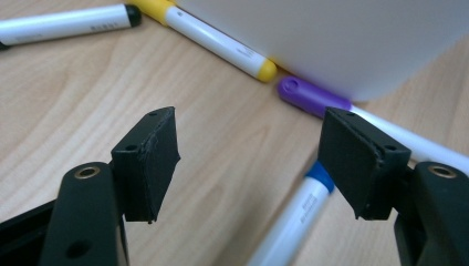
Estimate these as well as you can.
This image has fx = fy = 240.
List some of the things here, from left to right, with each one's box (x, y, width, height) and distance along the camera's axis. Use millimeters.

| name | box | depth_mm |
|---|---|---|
| black marker | [0, 4, 142, 46] | 167 |
| yellow marker | [129, 0, 148, 82] | 173 |
| white container | [177, 0, 292, 101] | 124 |
| blue marker | [248, 161, 86, 105] | 122 |
| purple marker | [278, 76, 191, 99] | 154 |

